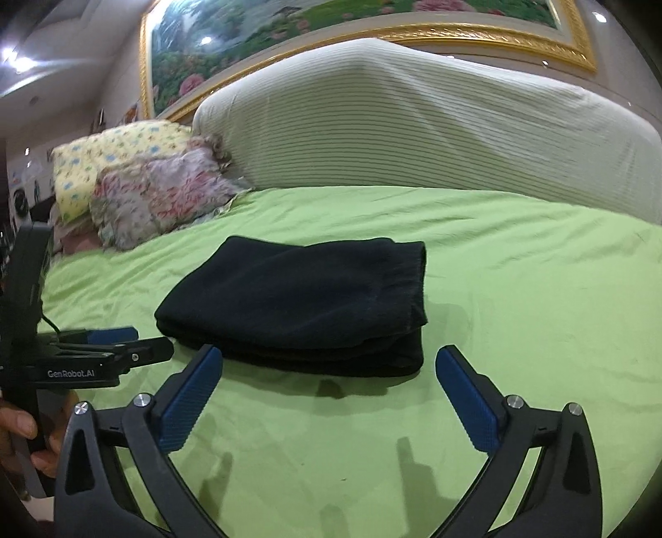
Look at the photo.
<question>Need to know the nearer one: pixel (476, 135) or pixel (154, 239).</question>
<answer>pixel (476, 135)</answer>
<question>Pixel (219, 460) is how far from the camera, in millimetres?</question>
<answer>130 millimetres</answer>
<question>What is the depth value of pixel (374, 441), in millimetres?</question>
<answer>136 millimetres</answer>
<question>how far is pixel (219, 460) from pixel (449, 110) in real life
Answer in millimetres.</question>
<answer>598 millimetres</answer>
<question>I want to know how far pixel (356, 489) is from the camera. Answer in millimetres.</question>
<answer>108 millimetres</answer>
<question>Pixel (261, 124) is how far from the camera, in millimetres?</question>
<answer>552 millimetres</answer>
